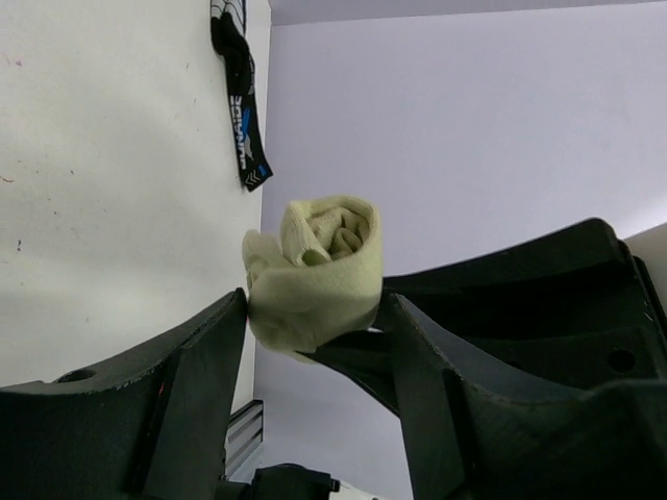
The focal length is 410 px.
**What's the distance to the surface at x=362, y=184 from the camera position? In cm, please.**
around 72.2 centimetres

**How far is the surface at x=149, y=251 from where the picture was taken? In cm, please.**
around 36.2 centimetres

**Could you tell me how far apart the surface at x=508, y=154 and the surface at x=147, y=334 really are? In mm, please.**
around 622 millimetres

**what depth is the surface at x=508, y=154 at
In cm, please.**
around 69.6 centimetres

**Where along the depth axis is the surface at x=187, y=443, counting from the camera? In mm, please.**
around 92 millimetres

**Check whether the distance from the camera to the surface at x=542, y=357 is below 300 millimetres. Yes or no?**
yes

